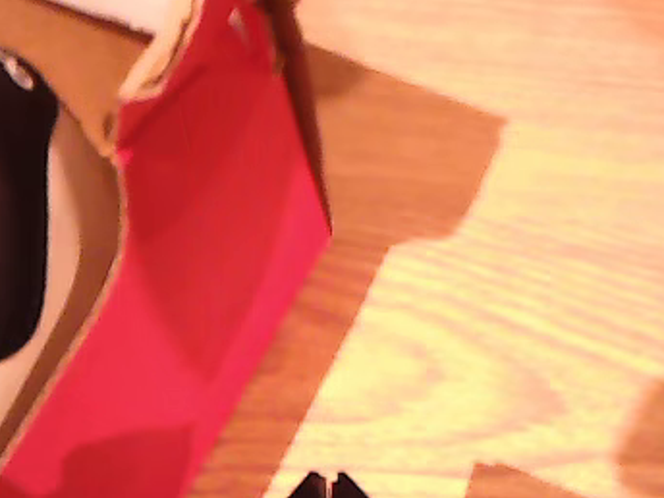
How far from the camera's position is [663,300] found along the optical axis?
215mm

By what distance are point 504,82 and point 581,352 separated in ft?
0.268

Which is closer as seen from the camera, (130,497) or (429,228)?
(130,497)

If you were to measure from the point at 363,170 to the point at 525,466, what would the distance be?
0.294 ft

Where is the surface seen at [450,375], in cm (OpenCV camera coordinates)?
(2.9, 3.1, 21.2)

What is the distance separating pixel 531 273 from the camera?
22.2 centimetres

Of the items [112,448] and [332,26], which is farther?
[332,26]

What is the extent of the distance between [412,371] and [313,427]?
0.091 ft

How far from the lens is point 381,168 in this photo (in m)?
0.240

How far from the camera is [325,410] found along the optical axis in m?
0.211

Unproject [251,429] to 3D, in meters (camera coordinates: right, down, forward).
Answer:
(-0.019, 0.044, 0.211)

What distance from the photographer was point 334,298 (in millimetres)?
224

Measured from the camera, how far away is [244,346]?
7.81 inches

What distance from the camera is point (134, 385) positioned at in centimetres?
14.8

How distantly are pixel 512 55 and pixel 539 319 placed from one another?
0.265 feet

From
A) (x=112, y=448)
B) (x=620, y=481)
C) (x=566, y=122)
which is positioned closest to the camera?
(x=112, y=448)

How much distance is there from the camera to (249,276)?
0.601 feet

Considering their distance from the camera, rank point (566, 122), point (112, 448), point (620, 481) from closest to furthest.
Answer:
point (112, 448), point (620, 481), point (566, 122)

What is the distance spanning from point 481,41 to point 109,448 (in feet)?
0.538

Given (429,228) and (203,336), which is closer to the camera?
(203,336)

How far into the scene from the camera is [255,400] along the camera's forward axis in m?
0.214

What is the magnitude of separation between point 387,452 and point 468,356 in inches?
1.22

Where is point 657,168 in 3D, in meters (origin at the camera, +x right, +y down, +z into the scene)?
(0.084, -0.020, 0.231)
